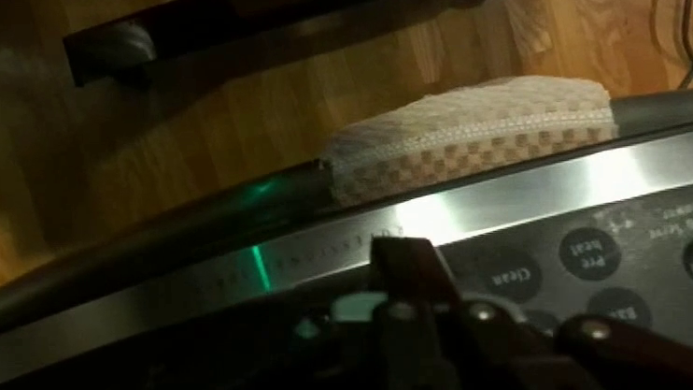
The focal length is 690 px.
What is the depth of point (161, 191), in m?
1.10
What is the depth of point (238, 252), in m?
0.25
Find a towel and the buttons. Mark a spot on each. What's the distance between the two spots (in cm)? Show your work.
Towel: pixel (474, 131), depth ~ 36.9 cm
Buttons: pixel (590, 252), depth ~ 22.1 cm
Difference in the image plane ~ 5.7 cm
Depth difference = 36.9 - 22.1 = 14.8 cm
Distance = sqrt(difference in the image plane**2 + depth difference**2) = sqrt(5.7**2 + 14.8**2) = 15.9 cm
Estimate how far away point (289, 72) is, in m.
1.07
